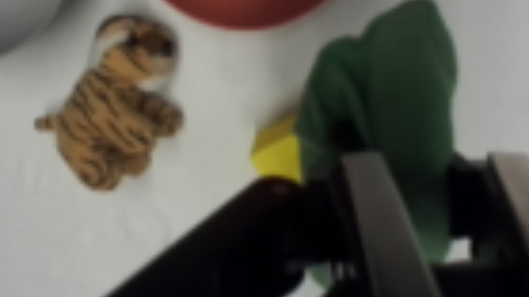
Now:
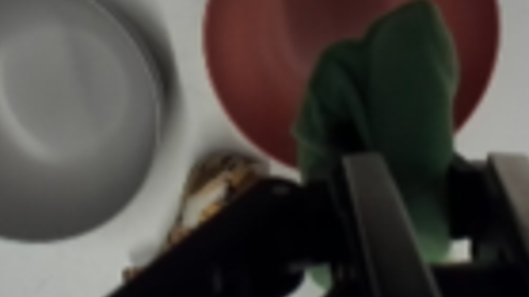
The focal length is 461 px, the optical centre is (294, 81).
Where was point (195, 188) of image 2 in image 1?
[101, 31]
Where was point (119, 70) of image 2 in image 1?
out of view
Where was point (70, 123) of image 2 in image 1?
out of view
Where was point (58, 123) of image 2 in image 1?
out of view
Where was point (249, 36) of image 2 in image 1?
out of view
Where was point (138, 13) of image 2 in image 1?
out of view
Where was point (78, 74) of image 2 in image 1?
out of view
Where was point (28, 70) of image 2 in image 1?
out of view
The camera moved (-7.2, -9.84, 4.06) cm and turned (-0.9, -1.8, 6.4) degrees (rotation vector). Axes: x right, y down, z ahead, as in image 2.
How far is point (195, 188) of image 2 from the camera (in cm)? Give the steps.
In image 1: (101, 31)
Lens distortion: small
With the camera's turn undone = (101, 31) rotated by (0.9, 1.8, -6.4) degrees = (113, 45)
Shift in y = 45 − 188 = -143 px
Pixels from centre = 45 − 81 = -36 px
Depth = (focal length × move down − pixels from centre × move ahead) ÷ shift = (461 × (-9.84) − (-36) × 4.06) ÷ (-143) = (-4536.24 − (-146.16)) ÷ (-143) = -4390.08 ÷ (-143) = 30.7 cm
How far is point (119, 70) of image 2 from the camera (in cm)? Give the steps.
In image 1: out of view, so can't triangulate
Depth by eye ≈ 33.1 cm
